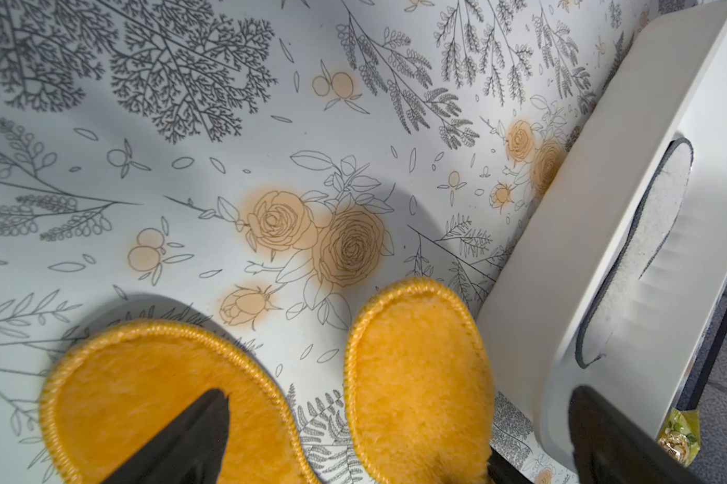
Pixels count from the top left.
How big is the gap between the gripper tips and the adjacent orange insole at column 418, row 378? Close to 79 millimeters.
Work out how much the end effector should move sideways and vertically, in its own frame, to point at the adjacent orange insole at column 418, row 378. The gripper should go 12 millimeters right and 58 millimeters down.
